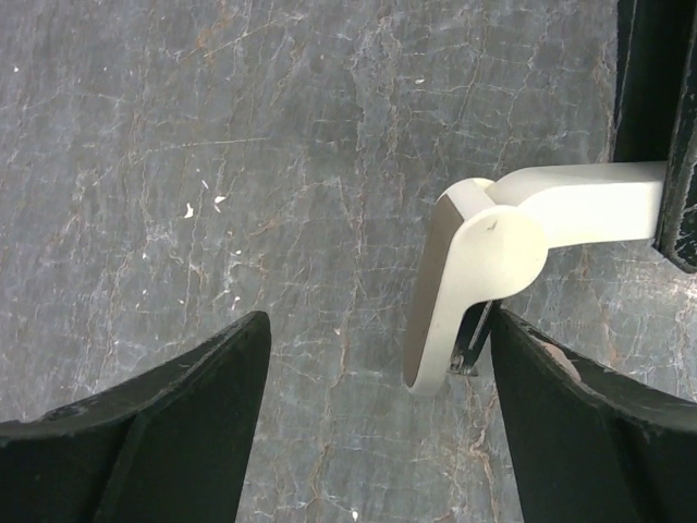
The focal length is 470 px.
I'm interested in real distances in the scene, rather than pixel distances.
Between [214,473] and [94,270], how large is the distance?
30.6 centimetres

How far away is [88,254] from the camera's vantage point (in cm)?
36.6

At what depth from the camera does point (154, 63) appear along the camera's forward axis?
0.38 meters

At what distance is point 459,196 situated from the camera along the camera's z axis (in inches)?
4.85

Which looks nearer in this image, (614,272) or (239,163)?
(614,272)

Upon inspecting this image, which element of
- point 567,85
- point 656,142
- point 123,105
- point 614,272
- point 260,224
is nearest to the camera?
point 656,142

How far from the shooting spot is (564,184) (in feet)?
0.37

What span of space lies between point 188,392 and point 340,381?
8.01 inches

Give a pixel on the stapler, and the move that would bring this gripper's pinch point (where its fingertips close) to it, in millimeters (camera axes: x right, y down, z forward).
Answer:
(481,262), offset (24, -19, -33)

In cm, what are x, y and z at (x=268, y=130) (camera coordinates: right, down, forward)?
(-5.5, -9.1, 33.3)

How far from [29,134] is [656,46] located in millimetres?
453

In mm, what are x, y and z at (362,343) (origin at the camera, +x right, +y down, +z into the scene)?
(9, 50, 286)

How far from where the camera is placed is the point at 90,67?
0.40 metres

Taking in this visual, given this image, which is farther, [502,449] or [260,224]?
[260,224]

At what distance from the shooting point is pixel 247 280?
0.32 metres

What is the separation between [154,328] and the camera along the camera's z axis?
13.20 inches

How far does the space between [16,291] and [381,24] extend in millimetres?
340

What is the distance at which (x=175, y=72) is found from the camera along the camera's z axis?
1.211 feet
